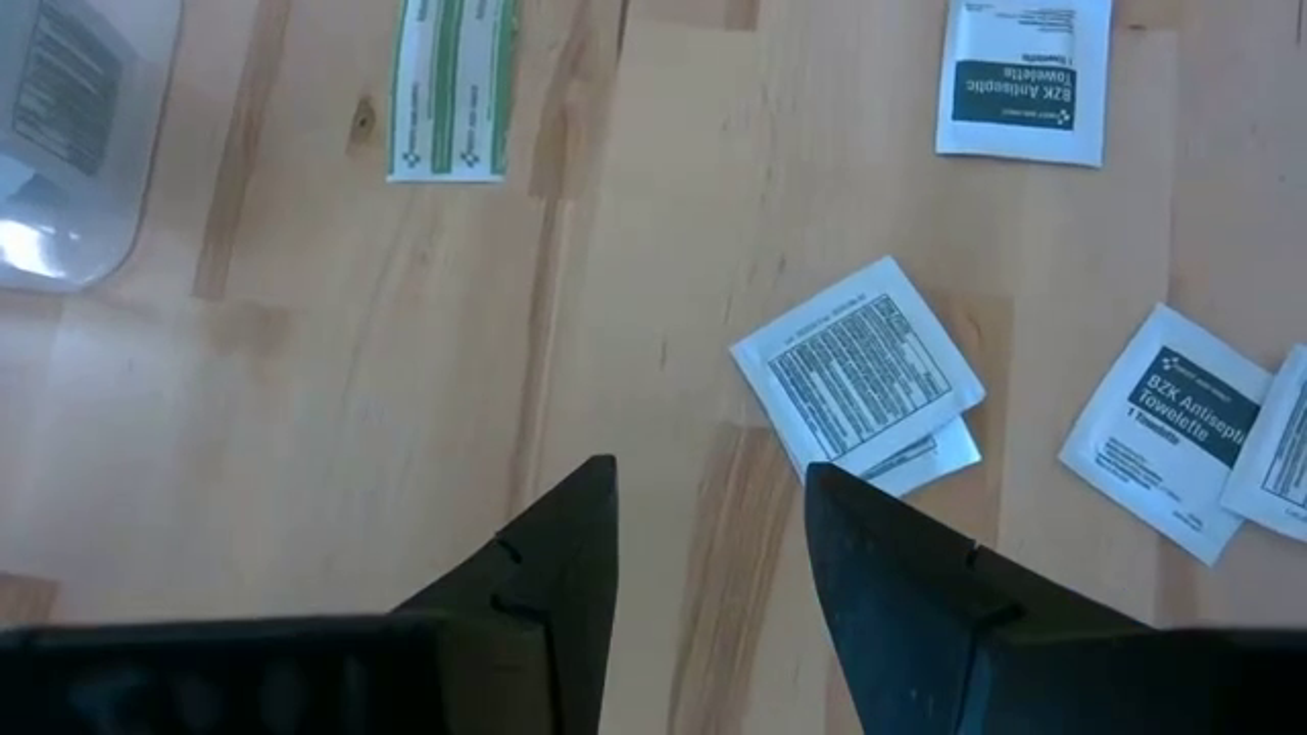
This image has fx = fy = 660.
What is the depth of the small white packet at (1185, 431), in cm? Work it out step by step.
Physical span ≈ 5.6 cm
Endpoints: (1132, 510), (1239, 353)
Apparent span = √((1239 - 1132)² + (510 - 353)²) = 190 px
Depth = focal length × physical span / apparent span = 660 × 5.6 / 190 = 19.5 cm
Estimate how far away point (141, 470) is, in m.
0.211
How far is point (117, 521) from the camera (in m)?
0.209
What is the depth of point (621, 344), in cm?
20.4
